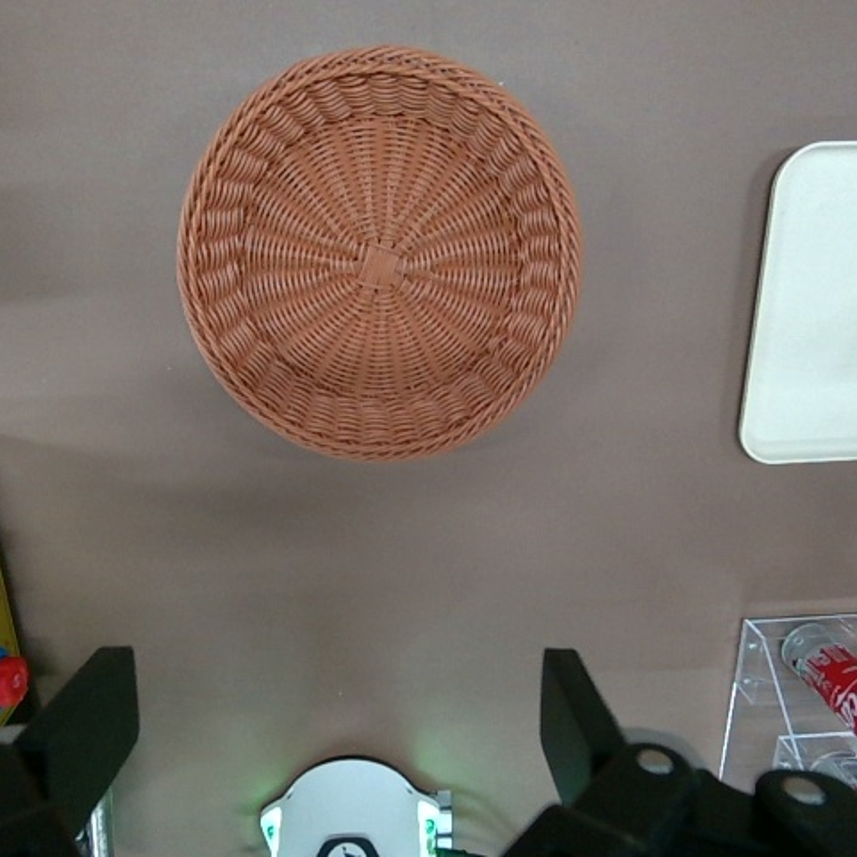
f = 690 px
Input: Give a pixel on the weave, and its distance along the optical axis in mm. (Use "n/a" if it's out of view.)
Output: column 379, row 249, 541 millimeters
